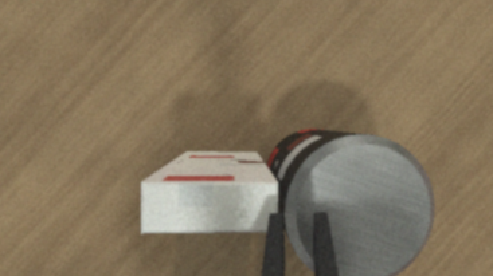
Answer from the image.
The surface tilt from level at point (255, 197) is 0 degrees.
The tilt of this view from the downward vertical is 3 degrees.
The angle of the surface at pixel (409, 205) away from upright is 90 degrees.
